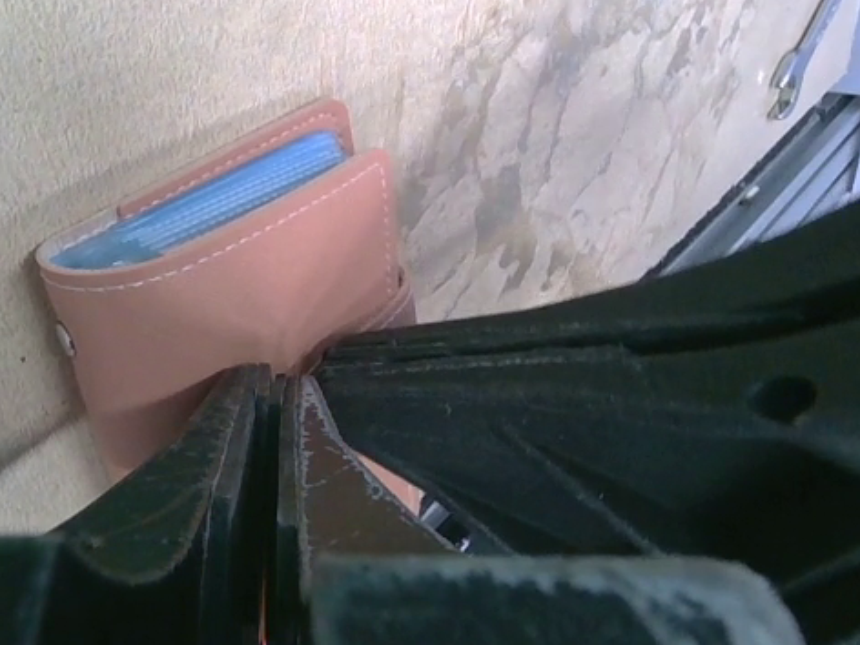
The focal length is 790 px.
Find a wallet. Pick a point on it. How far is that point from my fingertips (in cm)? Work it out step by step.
Where the fingertips would meet: pixel (272, 387), depth ≈ 14.8 cm
Wallet: pixel (235, 268), depth ≈ 13.7 cm
Forward = object depth - fingertip depth = 13.7 - 14.8 = -1.1 cm
Right of the fingertips ≈ -0.6 cm
Down from the fingertips ≈ -2.2 cm
Straight-line distance = √(forward² + right² + down²) = √((-1.1)² + (-0.6)² + (-2.2)²) = 2.5 cm
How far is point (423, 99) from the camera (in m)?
0.197
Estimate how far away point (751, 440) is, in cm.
12.6
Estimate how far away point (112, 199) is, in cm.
14.0
